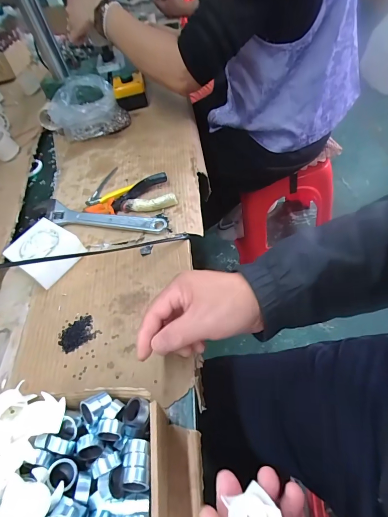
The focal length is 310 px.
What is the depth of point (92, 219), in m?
0.509
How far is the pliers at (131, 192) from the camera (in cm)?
53.0
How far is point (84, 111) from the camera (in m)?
0.670
